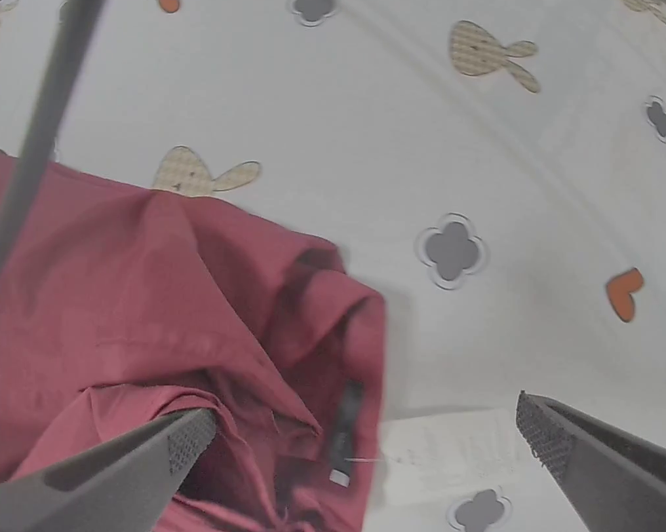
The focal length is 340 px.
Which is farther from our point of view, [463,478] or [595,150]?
[595,150]

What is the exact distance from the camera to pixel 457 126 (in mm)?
225

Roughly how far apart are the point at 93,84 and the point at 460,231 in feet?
1.09

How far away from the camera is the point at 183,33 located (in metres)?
0.25

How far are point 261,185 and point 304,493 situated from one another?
7.70 inches

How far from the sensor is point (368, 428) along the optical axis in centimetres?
17.1

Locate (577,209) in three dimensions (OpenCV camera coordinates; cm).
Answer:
(18.2, -4.0, 21.4)

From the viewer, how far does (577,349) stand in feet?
0.67

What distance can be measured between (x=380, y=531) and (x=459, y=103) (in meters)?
0.31

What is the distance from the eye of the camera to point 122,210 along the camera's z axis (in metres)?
0.17

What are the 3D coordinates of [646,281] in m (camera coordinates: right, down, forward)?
(0.247, 0.016, 0.204)

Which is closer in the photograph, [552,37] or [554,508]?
[554,508]

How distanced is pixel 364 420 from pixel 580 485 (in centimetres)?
12.5

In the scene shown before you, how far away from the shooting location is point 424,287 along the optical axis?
0.705 feet

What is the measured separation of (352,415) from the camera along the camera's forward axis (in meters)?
0.18

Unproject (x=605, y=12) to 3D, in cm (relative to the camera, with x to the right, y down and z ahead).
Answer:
(28.1, -26.4, 23.0)

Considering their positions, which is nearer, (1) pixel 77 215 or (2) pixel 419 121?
(1) pixel 77 215

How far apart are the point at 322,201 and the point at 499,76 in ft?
0.57

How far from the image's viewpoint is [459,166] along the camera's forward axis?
222 millimetres

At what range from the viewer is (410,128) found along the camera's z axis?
0.744 ft

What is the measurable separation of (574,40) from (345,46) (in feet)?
0.71
